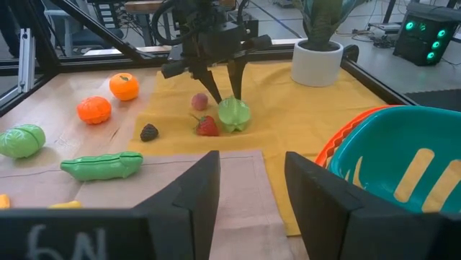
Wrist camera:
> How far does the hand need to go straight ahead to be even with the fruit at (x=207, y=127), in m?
0.236 metres
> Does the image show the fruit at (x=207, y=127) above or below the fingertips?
above
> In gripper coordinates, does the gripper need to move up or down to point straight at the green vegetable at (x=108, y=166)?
down
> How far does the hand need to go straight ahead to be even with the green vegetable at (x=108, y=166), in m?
0.153 metres
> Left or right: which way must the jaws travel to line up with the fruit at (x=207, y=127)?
left
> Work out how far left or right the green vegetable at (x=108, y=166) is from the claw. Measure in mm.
left: 157 millimetres
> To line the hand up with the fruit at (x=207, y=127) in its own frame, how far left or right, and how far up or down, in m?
left: 0.044 metres; down: 0.065 metres
